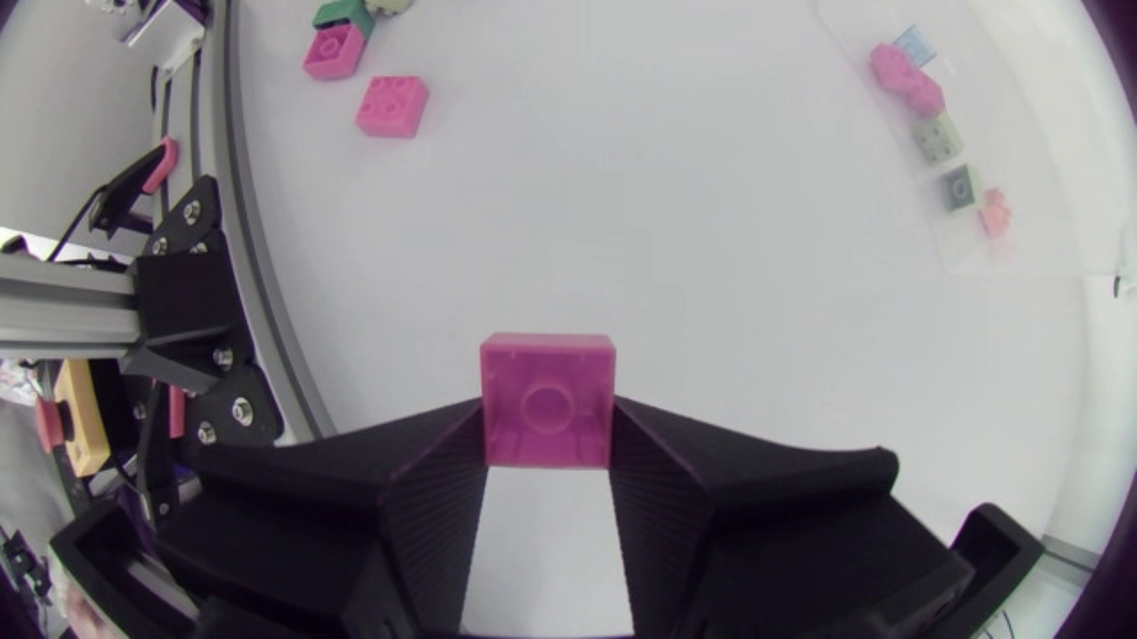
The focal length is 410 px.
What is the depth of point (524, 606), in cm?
18.4
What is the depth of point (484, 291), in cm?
19.8
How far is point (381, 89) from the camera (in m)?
0.187
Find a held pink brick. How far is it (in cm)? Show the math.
Pixel: (546, 394)
Edges: (482, 399), (614, 402)
Size in pixels = sqrt((614 - 482)^2 + (402 - 399)^2) = 132 px
Actual size ≈ 3.1 cm
Distance = focal length * actual size / size in pixels = 410 * 3.1 / 132 = 9.6 cm
